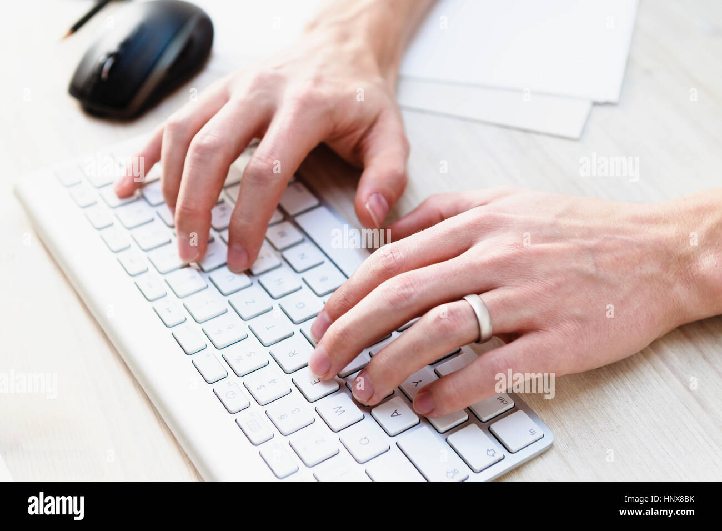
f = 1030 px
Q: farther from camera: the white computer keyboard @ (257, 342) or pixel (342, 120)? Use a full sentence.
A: Of the white computer keyboard @ (257, 342) and pixel (342, 120), the one sitting further away is pixel (342, 120).
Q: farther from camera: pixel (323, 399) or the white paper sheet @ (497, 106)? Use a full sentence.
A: Of pixel (323, 399) and the white paper sheet @ (497, 106), the one sitting further away is the white paper sheet @ (497, 106).
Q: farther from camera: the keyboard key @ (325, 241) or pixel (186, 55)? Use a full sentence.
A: Of the keyboard key @ (325, 241) and pixel (186, 55), the one sitting further away is pixel (186, 55).
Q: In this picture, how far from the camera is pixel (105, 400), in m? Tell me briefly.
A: The depth of pixel (105, 400) is 0.476m.
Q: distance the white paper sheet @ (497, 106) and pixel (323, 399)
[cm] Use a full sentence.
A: The estimated distance from pixel (323, 399) to the white paper sheet @ (497, 106) is 23.5cm.
